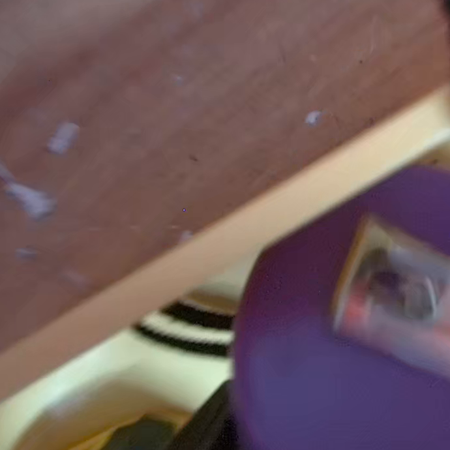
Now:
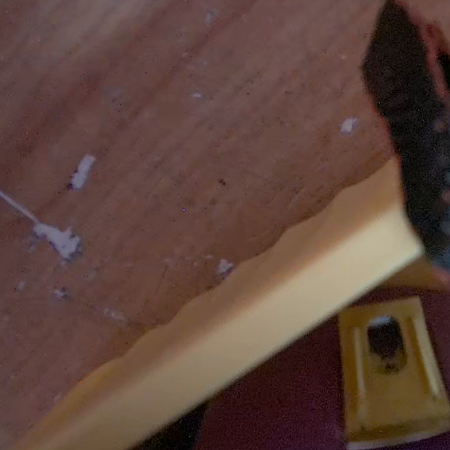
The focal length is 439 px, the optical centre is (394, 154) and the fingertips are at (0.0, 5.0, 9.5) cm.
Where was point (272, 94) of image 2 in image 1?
[247, 84]
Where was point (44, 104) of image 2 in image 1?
[34, 71]
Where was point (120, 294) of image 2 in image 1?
[84, 257]
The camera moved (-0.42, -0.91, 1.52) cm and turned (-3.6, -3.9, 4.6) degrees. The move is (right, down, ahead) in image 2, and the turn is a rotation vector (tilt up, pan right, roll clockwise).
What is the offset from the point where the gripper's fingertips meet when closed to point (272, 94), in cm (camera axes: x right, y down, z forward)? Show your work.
In image 1: (247, 84)
Lens distortion: small
With the camera's turn undone = (247, 84) rotated by (3.6, 3.9, -4.6) degrees = (272, 68)
Parallax in y = 68 − 94 = -26 px
Pixels from centre = 68 − 154 = -86 px
Depth = (focal length × move down − pixels from centre × move ahead) ÷ parallax = (439 × (-0.91) − (-86) × 1.52) ÷ (-26) = (-399.49 − (-130.72)) ÷ (-26) = -268.77 ÷ (-26) = 10.3 cm
Right of the camera = (x − centre x) × depth ÷ focal length = (272 − 394) × 10.3 ÷ 439 = -2.9 cm
Down from the camera = (y − centre y) × depth ÷ focal length = (94 − 154) × 10.3 ÷ 439 = -1.4 cm
Offset = (right, down, depth) − fingertips = (-2.9, -1.4, 10.3) − (0.0, 5.0, 9.5) = (-2.9, -6.4, 0.8) cm
Would the fingertips close on that exact spot? no
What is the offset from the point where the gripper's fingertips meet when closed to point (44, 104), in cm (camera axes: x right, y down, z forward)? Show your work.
In image 1: (34, 71)
Lens distortion: small, but non-square pixels can throw off triangulation
Depth ≈ 10.6 cm
Right of the camera = (x − centre x) × depth ÷ focal length = (44 − 394) × 10.6 ÷ 439 = -8.5 cm
Down from the camera = (y − centre y) × depth ÷ focal length = (104 − 154) × 10.6 ÷ 439 = -1.2 cm
Offset = (right, down, depth) − fingertips = (-8.5, -1.2, 10.6) − (0.0, 5.0, 9.5) = (-8.5, -6.2, 1.1) cm
Would the fingertips close on that exact spot? no
